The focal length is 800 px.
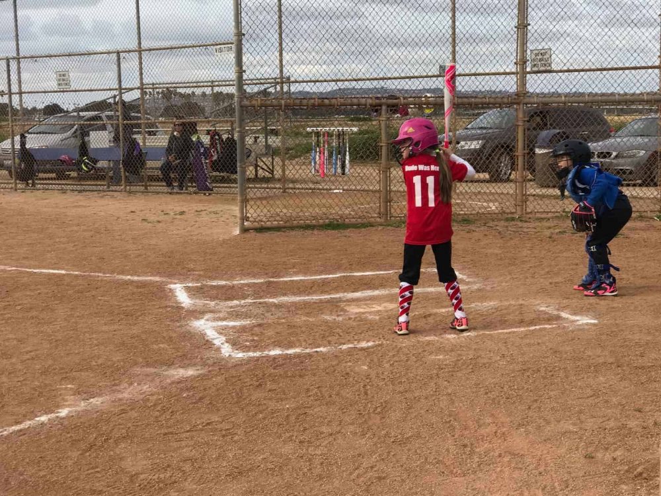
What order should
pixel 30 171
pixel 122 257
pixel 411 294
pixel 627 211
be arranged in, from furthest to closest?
pixel 30 171 → pixel 122 257 → pixel 627 211 → pixel 411 294

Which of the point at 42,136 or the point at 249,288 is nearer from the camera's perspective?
the point at 249,288

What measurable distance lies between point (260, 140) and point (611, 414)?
15.4m

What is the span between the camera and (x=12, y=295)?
727 cm

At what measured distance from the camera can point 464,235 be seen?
34.6 feet

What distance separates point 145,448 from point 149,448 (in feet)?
0.06

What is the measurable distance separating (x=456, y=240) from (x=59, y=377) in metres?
6.20

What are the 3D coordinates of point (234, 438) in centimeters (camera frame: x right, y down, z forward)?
(-48, 96, 405)

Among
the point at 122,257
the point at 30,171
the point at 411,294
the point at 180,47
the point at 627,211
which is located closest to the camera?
the point at 411,294

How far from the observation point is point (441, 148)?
6.18m

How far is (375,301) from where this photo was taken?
6980 mm

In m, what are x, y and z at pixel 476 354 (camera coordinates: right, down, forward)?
(0.98, 0.71, 5.37)

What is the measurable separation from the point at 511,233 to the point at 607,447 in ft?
22.9

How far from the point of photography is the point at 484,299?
7012 millimetres

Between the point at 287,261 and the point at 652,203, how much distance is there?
696 cm

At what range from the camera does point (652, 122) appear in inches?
604

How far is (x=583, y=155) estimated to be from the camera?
23.1ft

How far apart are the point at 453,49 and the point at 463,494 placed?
9975 millimetres

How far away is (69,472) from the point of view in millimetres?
3695

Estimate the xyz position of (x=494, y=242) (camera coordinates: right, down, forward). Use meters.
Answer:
(2.03, -0.07, 9.98)

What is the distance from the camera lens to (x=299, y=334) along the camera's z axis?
5906 mm

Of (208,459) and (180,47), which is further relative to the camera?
(180,47)
